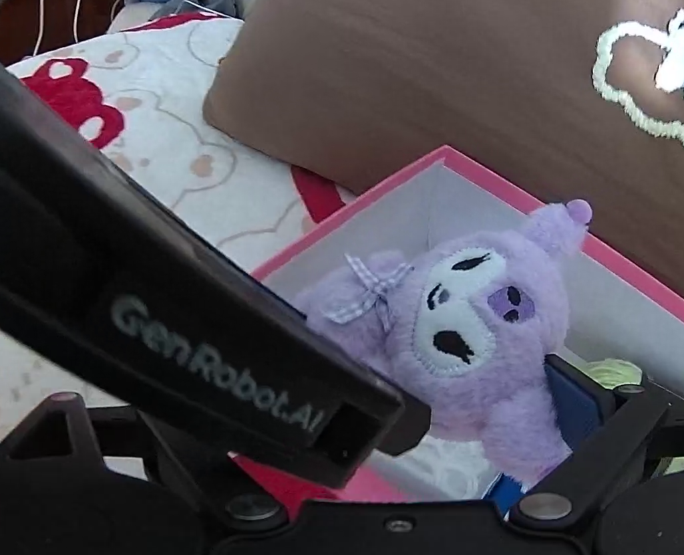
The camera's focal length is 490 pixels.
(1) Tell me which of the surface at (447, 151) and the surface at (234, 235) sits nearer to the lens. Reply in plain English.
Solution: Should be the surface at (447, 151).
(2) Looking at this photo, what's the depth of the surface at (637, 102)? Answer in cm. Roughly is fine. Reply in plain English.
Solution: The depth is 25 centimeters.
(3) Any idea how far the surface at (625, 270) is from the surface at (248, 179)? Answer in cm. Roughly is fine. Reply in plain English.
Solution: It comes to 34 centimeters.
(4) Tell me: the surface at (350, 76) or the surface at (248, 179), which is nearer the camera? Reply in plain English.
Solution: The surface at (350, 76) is closest.
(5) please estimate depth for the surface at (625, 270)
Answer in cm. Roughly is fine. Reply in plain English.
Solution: 27 centimeters, roughly.
